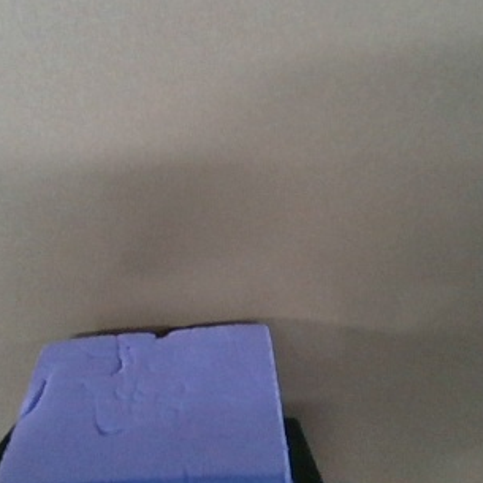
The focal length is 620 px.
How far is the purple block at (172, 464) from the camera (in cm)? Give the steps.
Real span ≈ 5.5 cm
Edges: (0, 464), (287, 464)
Span in the image = 287 - 0 = 287 px
Distance from the camera = focal length · real span / span in the image = 620 · 5.5 / 287 = 11.9 cm
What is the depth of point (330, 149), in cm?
14.8
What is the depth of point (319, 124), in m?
0.146
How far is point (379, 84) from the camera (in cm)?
14.2
